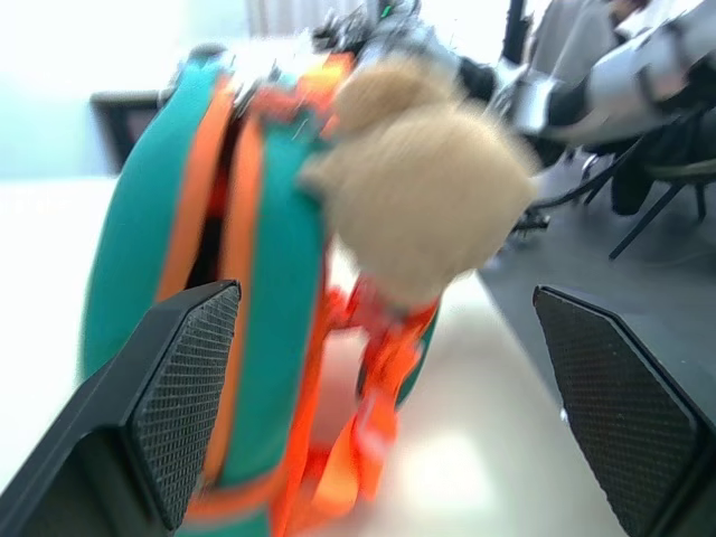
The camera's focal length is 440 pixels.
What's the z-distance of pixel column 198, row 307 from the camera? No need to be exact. 0.08m.
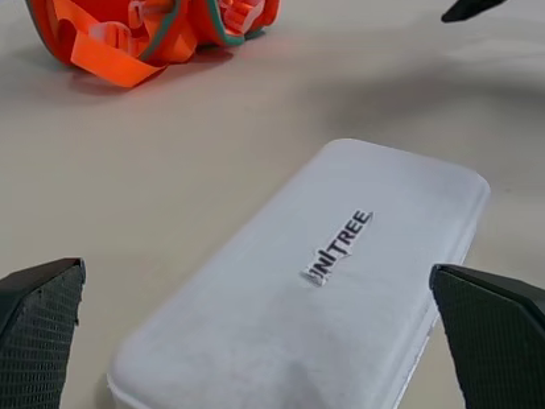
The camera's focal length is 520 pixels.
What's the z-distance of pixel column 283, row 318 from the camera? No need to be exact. 0.16m.
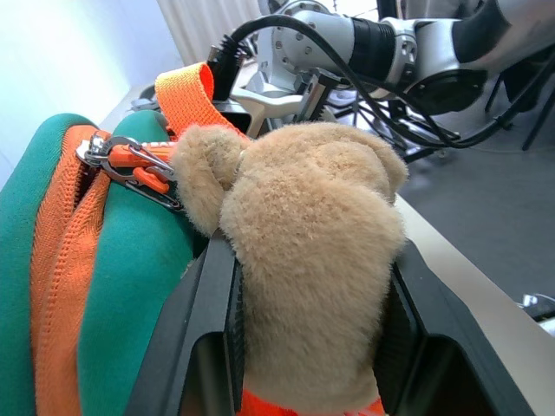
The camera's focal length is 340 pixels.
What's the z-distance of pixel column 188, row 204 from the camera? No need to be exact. 0.09m.
